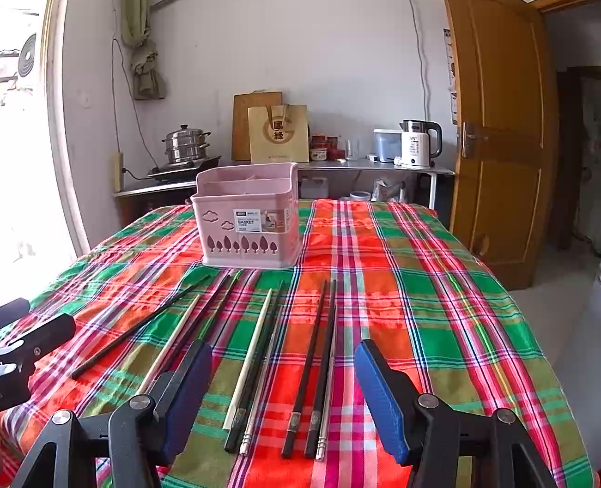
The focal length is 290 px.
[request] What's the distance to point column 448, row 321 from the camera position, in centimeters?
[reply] roughly 27.7 cm
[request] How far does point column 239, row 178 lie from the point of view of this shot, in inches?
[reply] roughly 18.0 in
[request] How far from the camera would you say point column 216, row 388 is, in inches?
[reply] roughly 8.2 in
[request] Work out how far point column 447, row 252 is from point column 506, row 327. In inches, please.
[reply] roughly 7.5 in
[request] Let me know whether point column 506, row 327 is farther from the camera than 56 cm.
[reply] no
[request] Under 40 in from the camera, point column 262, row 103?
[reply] no
